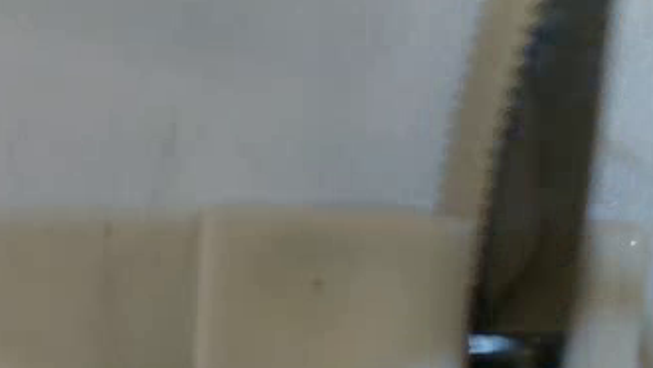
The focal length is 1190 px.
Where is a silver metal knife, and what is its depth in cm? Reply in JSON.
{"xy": [523, 301], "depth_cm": 19.9}
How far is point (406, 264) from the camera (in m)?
0.21
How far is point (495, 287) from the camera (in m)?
0.20
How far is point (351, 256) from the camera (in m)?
0.21
